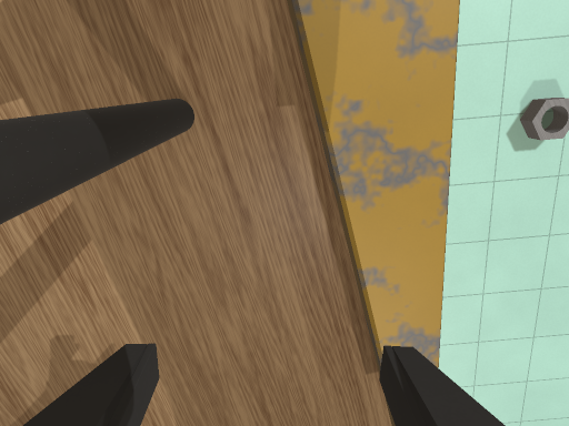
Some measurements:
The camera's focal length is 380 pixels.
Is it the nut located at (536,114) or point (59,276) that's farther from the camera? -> point (59,276)
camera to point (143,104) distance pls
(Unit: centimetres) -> 71.0
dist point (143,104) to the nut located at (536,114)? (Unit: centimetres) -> 68.9
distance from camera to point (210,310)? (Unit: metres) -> 1.210
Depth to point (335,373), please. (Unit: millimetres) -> 1303
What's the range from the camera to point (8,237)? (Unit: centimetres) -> 111.5
